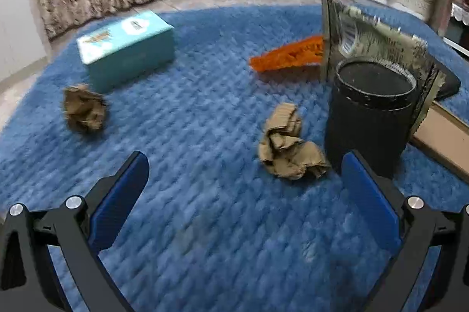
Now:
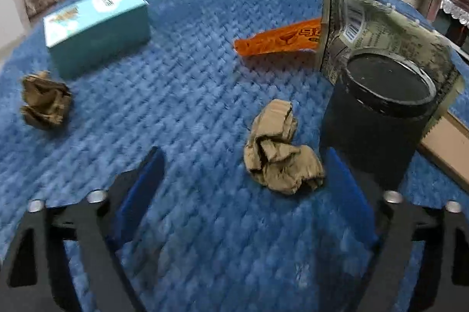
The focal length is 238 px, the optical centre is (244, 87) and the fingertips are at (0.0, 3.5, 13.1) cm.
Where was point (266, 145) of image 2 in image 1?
[274, 137]
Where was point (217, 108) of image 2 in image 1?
[235, 115]
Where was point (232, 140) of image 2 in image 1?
[249, 140]
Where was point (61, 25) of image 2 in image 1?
[95, 45]
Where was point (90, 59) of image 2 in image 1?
[122, 76]
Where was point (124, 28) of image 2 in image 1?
[152, 49]
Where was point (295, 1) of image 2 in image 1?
[304, 20]
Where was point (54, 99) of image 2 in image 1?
[92, 108]
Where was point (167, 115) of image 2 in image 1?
[193, 121]
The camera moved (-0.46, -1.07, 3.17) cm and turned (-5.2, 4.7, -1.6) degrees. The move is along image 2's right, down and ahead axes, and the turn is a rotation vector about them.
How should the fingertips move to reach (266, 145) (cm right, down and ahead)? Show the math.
In image 1: (274, 137)
Lens distortion: small
Corrected for the turn = (274, 137) rotated by (5.2, -4.7, 1.6) degrees = (253, 115)
Disparity in y = 115 - 145 = -30 px
Pixels from centre = 115 - 87 = 28 px
Depth = (focal length * move down - pixels from centre * move ahead) / disparity = (238 * (-1.07) - 28 * 3.17) / (-30) = (-254.66 - 88.76) / (-30) = -343.42 / (-30) = 11.4 cm
Right of the camera = (x - centre x) * depth / focal length = (266 - 244) * 11.4 / 238 = 1.1 cm
Down from the camera = (y - centre y) * depth / focal length = (145 - 87) * 11.4 / 238 = 2.8 cm
Offset = (right, down, depth) - fingertips = (1.1, 2.8, 11.4) - (0.0, 3.5, 13.1) = (1.1, -0.7, -1.7) cm
Between the fingers? maybe
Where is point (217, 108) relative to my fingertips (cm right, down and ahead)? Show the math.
In image 1: (235, 115)
Lens distortion: small
Corrected for the turn = (235, 115) rotated by (5.2, -4.7, 1.6) degrees = (215, 93)
Disparity in y = 93 - 108 = -15 px
Pixels from centre = 93 - 87 = 6 px
Depth = (focal length * move down - pixels from centre * move ahead) / disparity = (238 * (-1.07) - 6 * 3.17) / (-15) = (-254.66 - 19.02) / (-15) = -273.68 / (-15) = 18.2 cm
Right of the camera = (x - centre x) * depth / focal length = (217 - 244) * 18.2 / 238 = -2.1 cm
Down from the camera = (y - centre y) * depth / focal length = (108 - 87) * 18.2 / 238 = 1.6 cm
Offset = (right, down, depth) - fingertips = (-2.1, 1.6, 18.2) - (0.0, 3.5, 13.1) = (-2.1, -1.9, 5.1) cm
Between the fingers? no
